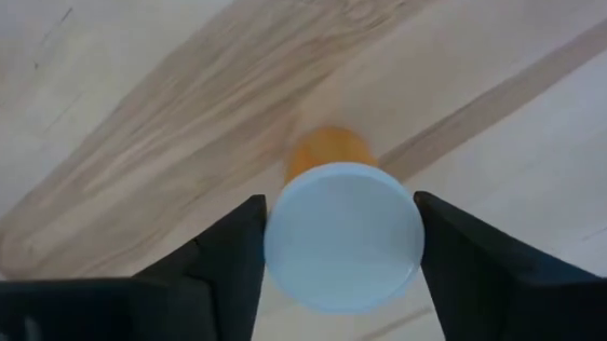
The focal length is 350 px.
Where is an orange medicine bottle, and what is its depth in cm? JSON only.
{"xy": [327, 152], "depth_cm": 13.4}
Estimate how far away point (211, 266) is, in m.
0.063
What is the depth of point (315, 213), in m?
0.090
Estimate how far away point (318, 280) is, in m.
0.094
